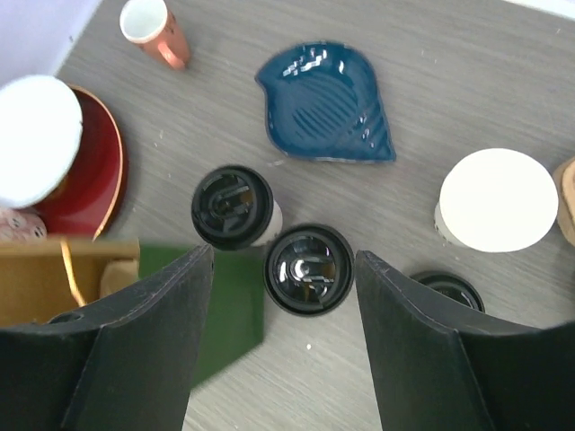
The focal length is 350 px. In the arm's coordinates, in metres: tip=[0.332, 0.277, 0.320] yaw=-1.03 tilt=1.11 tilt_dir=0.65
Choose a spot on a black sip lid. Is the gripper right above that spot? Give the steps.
Black sip lid: at (450, 285)
Where the gripper would land: (328, 277)
Gap right in the picture ≈ 0.121 m
Gap up in the picture ≈ -0.005 m
Picture right, in the arm's axes = (cos(yaw), sin(yaw)) = (cos(-1.03), sin(-1.03)) = (0.515, -0.857)
Picture up, in the arm's axes = (-sin(yaw), cos(yaw)) = (0.857, 0.515)
Move = gap right × picture right + gap up × picture up = 0.121 × (0.515, -0.857) + (-0.005) × (0.857, 0.515) = (0.058, -0.106) m
Target = tip + move = (0.332, 0.277) + (0.058, -0.106) = (0.390, 0.171) m
Length of the move = √(0.058² + (-0.106)²) = 0.121 m
Lined up (within 0.02 m)? 0.121 ≥ 0.02, so no
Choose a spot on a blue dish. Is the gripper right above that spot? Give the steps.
Blue dish: at (324, 116)
Where the gripper would land: (328, 277)
Gap right in the picture ≈ -0.010 m
Gap up in the picture ≈ 0.210 m
Picture right, in the arm's axes = (cos(yaw), sin(yaw)) = (cos(-1.03), sin(-1.03)) = (0.515, -0.857)
Picture up, in the arm's axes = (-sin(yaw), cos(yaw)) = (0.857, 0.515)
Move = gap right × picture right + gap up × picture up = -0.010 × (0.515, -0.857) + 0.210 × (0.857, 0.515) = (0.175, 0.117) m
Target = tip + move = (0.332, 0.277) + (0.175, 0.117) = (0.507, 0.394) m
Length of the move = √(0.175² + 0.117²) = 0.211 m
Lined up (within 0.02 m)? 0.211 ≥ 0.02, so no
